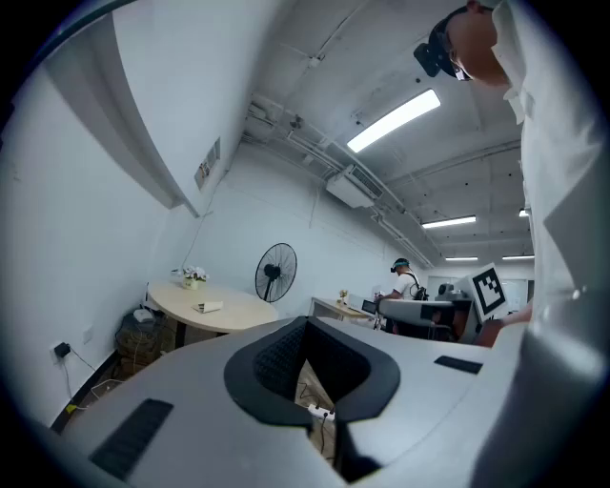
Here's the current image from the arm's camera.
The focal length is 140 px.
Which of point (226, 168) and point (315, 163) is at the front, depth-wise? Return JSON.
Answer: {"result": "point (226, 168)"}
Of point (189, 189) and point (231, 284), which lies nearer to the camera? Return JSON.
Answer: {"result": "point (189, 189)"}
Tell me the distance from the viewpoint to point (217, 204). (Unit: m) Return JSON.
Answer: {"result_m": 2.0}
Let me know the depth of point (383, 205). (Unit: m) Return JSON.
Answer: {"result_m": 3.2}
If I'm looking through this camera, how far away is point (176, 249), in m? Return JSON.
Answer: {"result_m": 1.4}
